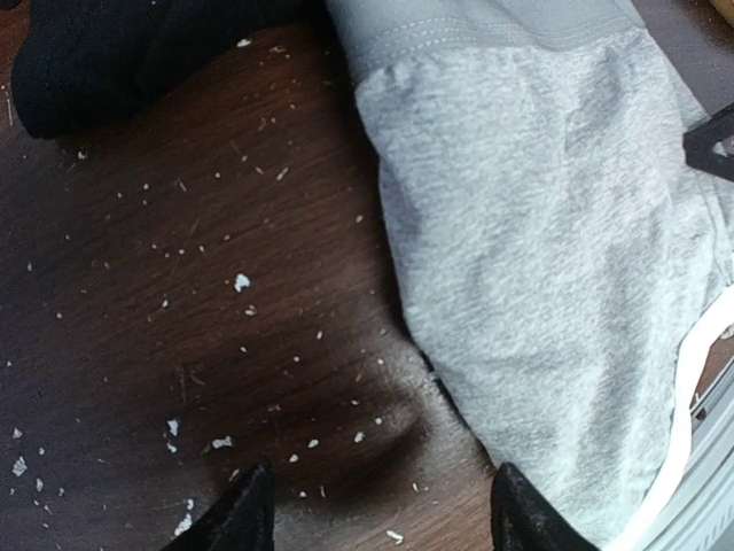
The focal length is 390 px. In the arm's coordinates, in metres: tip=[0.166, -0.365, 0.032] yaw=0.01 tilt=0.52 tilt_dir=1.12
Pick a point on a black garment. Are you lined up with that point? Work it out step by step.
Black garment: at (98, 60)
Where the gripper would land: (364, 452)
Error right in the image ≈ -0.078 m
Error up in the image ≈ 0.112 m
Image right, in the arm's axes = (cos(yaw), sin(yaw)) = (cos(0.01), sin(0.01)) = (1.000, 0.010)
Image up, in the arm's axes = (-sin(yaw), cos(yaw)) = (-0.010, 1.000)
Move = error right × image right + error up × image up = -0.078 × (1.000, 0.010) + 0.112 × (-0.010, 1.000) = (-0.079, 0.111) m
New position = tip + move = (0.166, -0.365) + (-0.079, 0.111) = (0.087, -0.254) m
Length of the move = √((-0.079)² + 0.111²) = 0.136 m
Lined up (within 0.02 m)? 0.136 ≥ 0.02, so no
